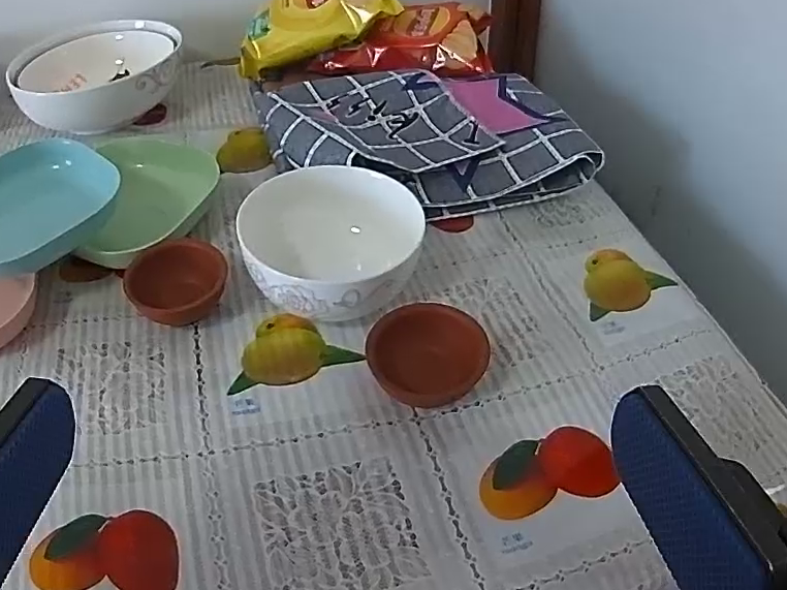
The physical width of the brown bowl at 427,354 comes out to 0.07 meters.
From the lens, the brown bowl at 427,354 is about 0.37 meters away.
